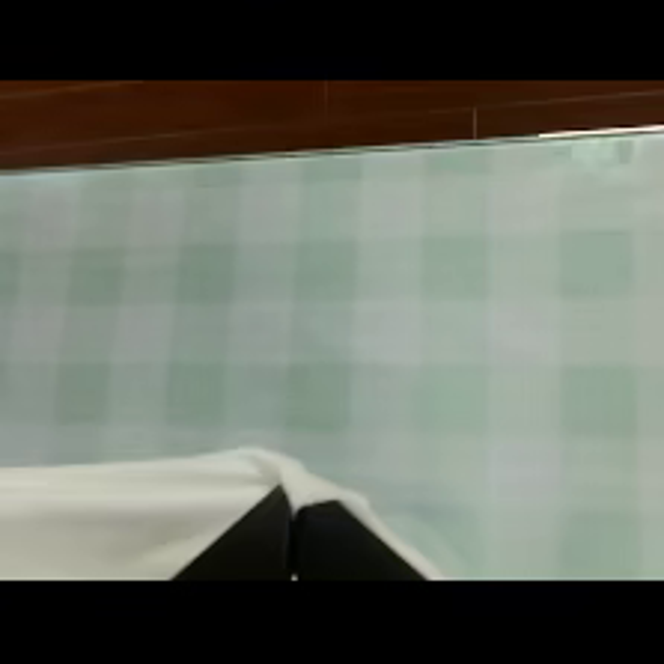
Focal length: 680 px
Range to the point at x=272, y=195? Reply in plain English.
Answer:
The depth at the point at x=272, y=195 is 43.8 centimetres.
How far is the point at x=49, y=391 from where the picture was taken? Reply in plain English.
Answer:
The camera's distance to the point at x=49, y=391 comes out to 43.3 centimetres.
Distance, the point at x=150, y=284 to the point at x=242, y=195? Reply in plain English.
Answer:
The point at x=242, y=195 lies at a distance from the point at x=150, y=284 of about 8.3 centimetres.
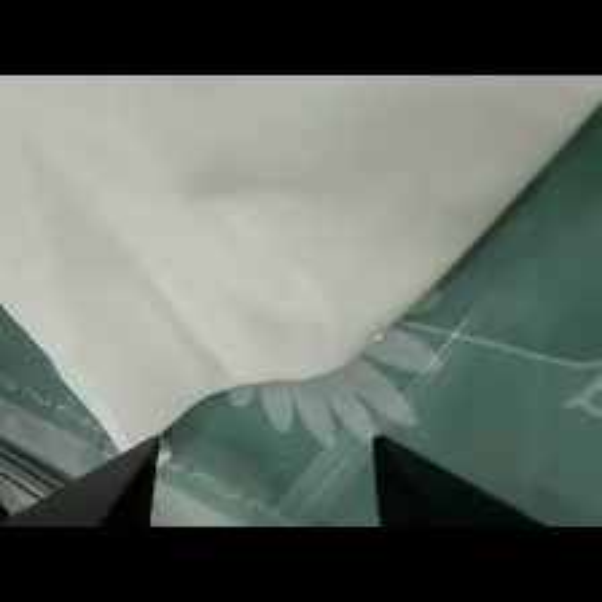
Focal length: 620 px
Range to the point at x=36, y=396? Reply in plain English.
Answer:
The depth at the point at x=36, y=396 is 41.3 centimetres.
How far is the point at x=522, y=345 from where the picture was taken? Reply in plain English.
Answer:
The camera's distance to the point at x=522, y=345 comes out to 16.5 centimetres.
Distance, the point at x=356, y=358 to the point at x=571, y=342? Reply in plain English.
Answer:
The point at x=571, y=342 lies at a distance from the point at x=356, y=358 of about 6.9 centimetres.
